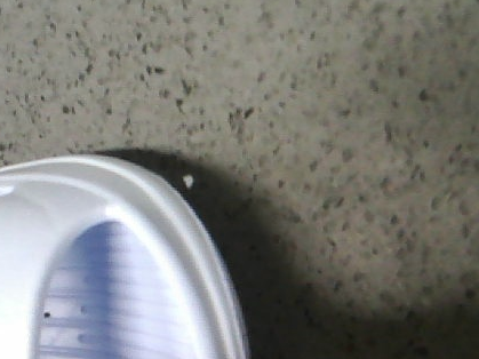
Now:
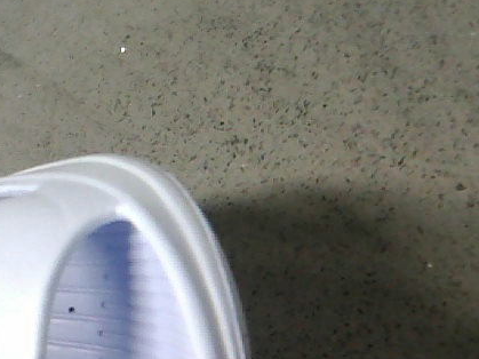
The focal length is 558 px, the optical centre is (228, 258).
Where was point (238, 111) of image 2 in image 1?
out of view
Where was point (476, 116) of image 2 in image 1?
out of view
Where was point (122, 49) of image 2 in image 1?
out of view
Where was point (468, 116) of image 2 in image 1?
out of view
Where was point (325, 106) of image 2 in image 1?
out of view
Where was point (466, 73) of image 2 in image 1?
out of view
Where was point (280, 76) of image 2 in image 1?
out of view
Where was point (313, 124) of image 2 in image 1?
out of view
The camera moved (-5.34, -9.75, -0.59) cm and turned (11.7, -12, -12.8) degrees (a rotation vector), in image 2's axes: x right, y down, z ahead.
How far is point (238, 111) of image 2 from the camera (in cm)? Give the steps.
Same point in image 1: out of view, so can't triangulate
Depth by eye: about 30.5 cm
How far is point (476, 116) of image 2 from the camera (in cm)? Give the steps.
Same point in image 1: out of view, so can't triangulate
Depth by eye: about 21.9 cm
